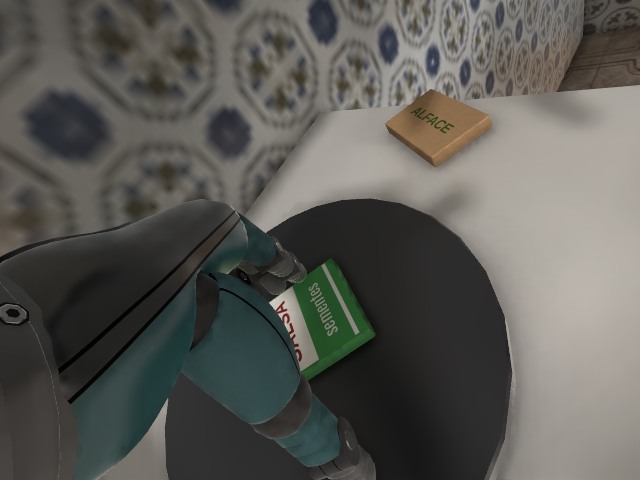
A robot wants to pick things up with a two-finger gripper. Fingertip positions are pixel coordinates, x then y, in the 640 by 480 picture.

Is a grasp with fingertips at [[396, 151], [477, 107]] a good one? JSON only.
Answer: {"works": true}

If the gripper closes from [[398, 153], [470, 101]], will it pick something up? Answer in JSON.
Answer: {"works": true}

